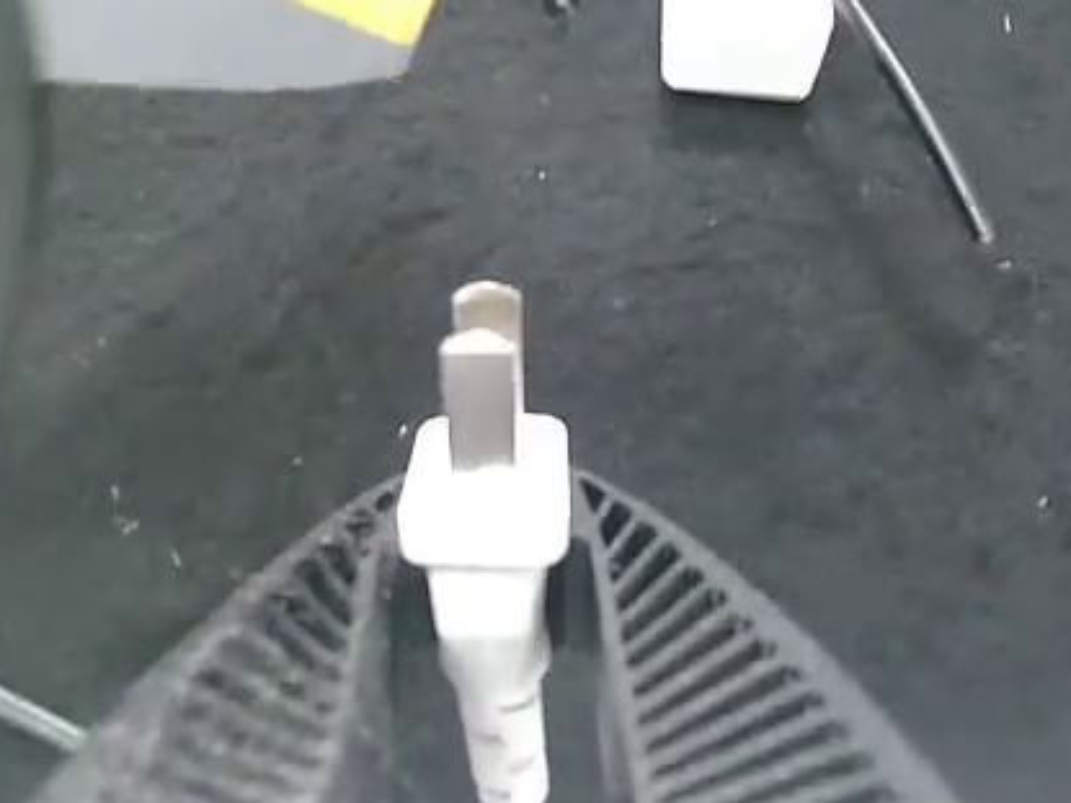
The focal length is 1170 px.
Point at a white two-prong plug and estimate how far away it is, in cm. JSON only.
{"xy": [483, 486], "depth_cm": 11.6}
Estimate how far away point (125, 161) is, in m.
0.210
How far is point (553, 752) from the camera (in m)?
0.170
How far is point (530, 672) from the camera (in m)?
0.118
